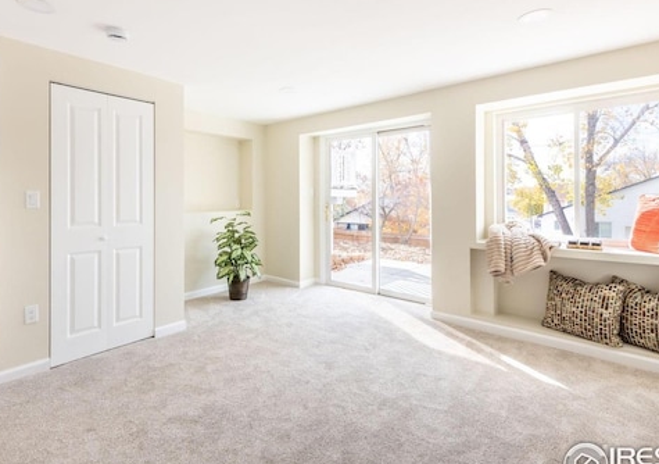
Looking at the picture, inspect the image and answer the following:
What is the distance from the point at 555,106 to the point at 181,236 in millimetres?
3693

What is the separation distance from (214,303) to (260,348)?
1.53 m

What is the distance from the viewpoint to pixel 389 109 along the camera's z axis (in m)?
4.32

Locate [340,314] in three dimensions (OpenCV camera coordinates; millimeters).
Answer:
(90, 879, 4177)

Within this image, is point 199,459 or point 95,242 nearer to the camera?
point 199,459

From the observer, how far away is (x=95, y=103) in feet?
9.33

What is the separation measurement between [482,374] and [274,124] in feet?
13.5

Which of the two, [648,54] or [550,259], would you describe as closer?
[648,54]

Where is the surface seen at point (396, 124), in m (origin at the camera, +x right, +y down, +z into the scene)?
(0.77, -1.31, 4.67)

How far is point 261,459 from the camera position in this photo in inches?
72.4

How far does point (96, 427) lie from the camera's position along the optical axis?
6.62 feet

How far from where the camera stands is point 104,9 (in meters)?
2.04

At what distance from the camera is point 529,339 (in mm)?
3543

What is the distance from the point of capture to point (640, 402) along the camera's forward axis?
2.58m

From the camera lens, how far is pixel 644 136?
3312mm

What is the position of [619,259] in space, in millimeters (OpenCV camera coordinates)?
(2174, 195, 3168)

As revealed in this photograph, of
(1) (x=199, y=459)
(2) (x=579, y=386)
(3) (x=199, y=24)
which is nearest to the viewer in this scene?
(1) (x=199, y=459)

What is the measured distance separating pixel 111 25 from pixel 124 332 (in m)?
2.39

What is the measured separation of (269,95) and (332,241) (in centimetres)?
231

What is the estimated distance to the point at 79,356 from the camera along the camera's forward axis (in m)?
2.85

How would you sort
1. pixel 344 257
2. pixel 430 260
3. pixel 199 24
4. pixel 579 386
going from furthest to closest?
1. pixel 344 257
2. pixel 430 260
3. pixel 579 386
4. pixel 199 24

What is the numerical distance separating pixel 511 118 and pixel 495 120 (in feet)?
0.43

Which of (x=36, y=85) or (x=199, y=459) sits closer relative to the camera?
(x=199, y=459)
